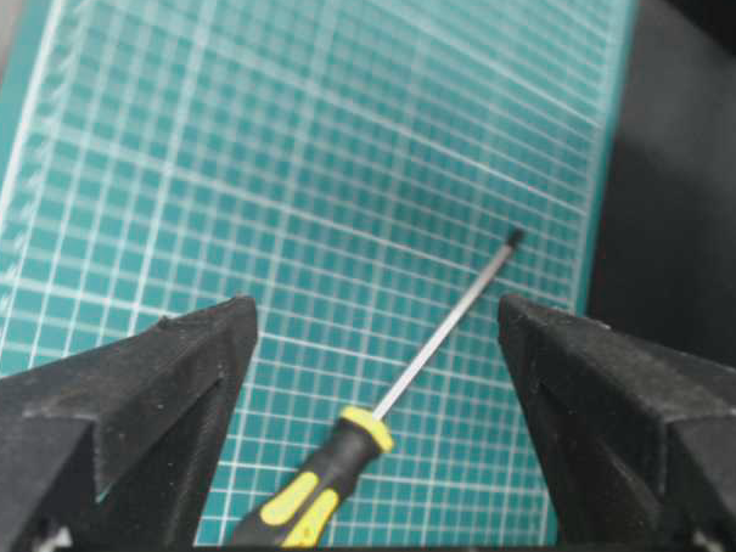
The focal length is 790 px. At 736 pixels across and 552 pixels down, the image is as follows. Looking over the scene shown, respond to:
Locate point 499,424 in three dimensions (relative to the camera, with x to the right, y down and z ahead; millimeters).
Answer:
(61, 70, 369)

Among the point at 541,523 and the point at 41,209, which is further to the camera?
the point at 541,523

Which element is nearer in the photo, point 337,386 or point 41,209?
point 41,209

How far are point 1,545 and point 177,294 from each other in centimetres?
21.5

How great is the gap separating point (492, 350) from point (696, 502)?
28.9cm

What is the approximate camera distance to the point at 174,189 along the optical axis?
10.92 inches

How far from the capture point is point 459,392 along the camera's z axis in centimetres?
35.4

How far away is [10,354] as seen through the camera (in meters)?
0.247

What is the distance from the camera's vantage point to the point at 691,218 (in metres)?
0.460

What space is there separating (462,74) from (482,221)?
6.6cm

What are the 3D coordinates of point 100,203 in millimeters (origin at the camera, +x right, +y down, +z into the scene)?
(-89, -24, 262)

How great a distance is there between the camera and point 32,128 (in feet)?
0.819

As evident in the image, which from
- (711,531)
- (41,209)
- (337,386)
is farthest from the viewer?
(337,386)

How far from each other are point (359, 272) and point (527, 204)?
103 mm

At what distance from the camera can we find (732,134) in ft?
1.592

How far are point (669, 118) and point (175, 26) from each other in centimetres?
29.3

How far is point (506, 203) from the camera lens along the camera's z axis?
37.2 cm

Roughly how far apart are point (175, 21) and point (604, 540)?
229mm

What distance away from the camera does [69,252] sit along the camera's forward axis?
0.843 ft

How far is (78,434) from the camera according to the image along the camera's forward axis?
0.259ft

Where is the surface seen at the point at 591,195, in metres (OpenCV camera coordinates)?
(0.115, -0.042, 0.408)

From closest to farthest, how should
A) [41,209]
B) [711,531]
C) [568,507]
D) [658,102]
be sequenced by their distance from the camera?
[711,531], [568,507], [41,209], [658,102]

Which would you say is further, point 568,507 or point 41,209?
point 41,209
